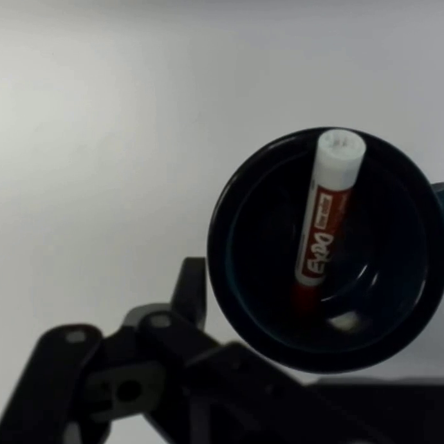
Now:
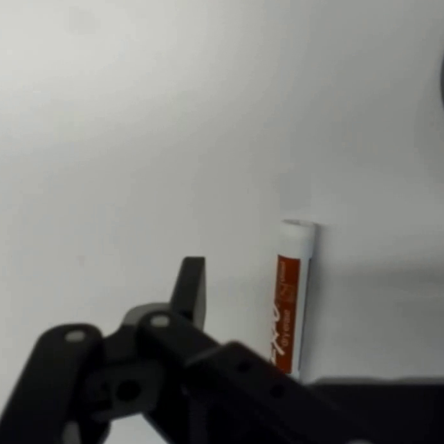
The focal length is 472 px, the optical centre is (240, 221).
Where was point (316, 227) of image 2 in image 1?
hidden
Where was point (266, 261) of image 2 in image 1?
hidden
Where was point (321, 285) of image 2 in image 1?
hidden
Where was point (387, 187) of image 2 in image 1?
hidden
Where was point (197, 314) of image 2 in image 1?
on the gripper
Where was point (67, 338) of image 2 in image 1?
on the gripper
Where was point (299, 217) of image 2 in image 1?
hidden
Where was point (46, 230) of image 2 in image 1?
out of view
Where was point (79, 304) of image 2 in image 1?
out of view
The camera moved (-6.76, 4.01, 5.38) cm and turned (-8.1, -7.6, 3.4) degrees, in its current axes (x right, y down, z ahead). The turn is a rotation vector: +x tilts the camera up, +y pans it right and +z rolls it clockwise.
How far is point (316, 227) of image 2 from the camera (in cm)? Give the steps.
Match in image 1: hidden, so can't triangulate
Depth ≈ 25.6 cm
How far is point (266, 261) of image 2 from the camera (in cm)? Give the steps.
Match in image 1: hidden, so can't triangulate
Depth ≈ 26.3 cm
